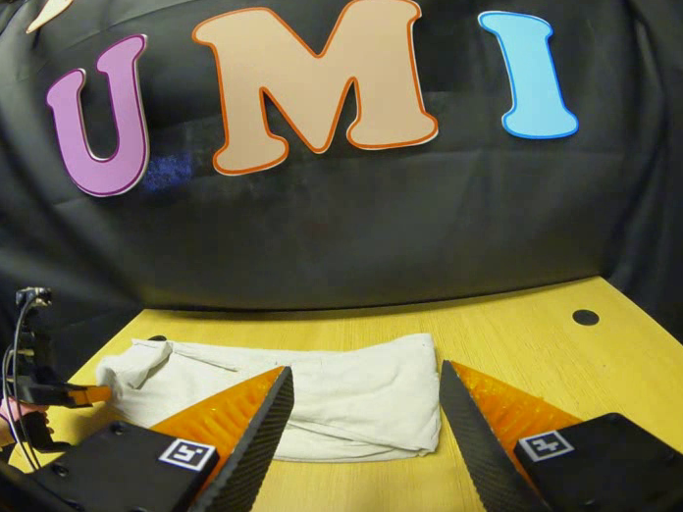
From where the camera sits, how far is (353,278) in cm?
59.9

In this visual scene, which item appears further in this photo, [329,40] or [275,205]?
[275,205]

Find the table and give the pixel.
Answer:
[613,378]

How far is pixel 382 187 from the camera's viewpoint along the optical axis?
1.667 ft

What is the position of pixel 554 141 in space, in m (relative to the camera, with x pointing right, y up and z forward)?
(0.385, 0.231, 0.436)

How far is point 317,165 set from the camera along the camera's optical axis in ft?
1.600

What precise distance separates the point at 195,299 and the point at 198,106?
45.6 cm

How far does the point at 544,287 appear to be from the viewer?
0.590 m

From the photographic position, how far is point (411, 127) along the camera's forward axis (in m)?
0.459

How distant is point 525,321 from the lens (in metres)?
0.507

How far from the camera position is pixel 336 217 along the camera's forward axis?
53.6 centimetres

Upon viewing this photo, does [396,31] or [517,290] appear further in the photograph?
[517,290]

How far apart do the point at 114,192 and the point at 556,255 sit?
2.898ft

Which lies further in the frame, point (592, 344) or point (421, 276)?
point (421, 276)

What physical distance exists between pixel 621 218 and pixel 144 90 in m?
0.984

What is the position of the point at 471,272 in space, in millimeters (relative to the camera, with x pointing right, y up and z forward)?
(252, -38, 574)

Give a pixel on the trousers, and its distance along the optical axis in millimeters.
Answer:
(359, 388), 398 millimeters

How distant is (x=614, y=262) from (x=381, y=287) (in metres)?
0.571

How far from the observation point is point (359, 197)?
0.518m
